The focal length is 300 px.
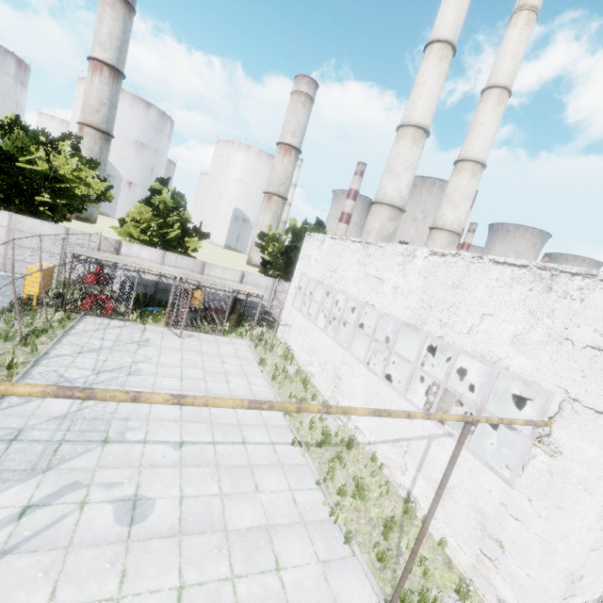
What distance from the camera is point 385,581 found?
6.86 meters

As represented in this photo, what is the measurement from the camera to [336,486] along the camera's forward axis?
9.33 metres

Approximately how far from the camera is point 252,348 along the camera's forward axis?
1842cm

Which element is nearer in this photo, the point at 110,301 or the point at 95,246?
the point at 110,301

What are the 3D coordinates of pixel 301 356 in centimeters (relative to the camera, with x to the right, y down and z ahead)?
(3, 334, 1828)

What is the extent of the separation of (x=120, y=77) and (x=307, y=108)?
35924 millimetres

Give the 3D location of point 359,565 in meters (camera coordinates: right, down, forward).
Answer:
(1.34, 6.12, 6.98)

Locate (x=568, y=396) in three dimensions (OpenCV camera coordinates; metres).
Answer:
(5.74, 2.03, 6.48)

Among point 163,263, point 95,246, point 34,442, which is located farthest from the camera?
point 163,263

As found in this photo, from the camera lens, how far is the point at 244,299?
25.0m

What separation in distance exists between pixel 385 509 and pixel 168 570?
6092mm

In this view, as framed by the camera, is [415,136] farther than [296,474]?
Yes

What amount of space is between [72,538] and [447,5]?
35.1 meters

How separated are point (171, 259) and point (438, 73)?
80.7 ft

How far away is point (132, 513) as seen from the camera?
6.70 metres

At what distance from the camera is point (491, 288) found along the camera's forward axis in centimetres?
850

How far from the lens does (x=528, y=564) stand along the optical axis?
6.51 metres

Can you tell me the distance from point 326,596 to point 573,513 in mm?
5238

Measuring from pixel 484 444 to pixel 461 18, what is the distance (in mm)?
29313

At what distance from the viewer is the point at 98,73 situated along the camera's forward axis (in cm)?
5253

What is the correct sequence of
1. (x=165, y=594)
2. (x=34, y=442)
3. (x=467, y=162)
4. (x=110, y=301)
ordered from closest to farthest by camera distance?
(x=165, y=594)
(x=34, y=442)
(x=110, y=301)
(x=467, y=162)

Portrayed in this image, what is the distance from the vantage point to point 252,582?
6.05 metres

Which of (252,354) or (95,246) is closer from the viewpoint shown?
(252,354)
